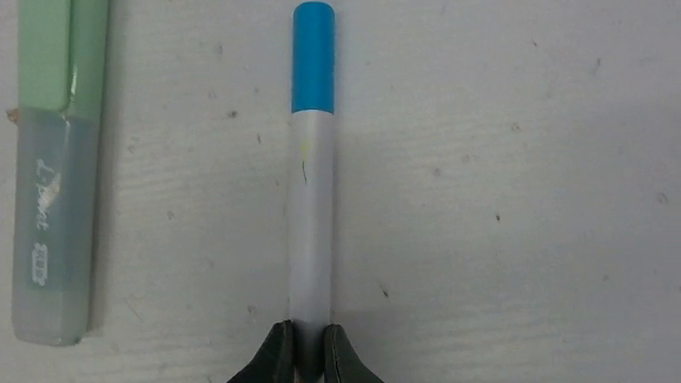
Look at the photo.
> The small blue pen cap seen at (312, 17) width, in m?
It measures about 0.012 meters.
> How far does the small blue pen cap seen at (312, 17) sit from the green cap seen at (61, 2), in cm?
They're about 7.1 centimeters apart.
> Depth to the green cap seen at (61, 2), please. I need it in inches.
About 5.1 inches from the camera.
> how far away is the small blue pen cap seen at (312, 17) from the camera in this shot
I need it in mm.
I'd estimate 133 millimeters.
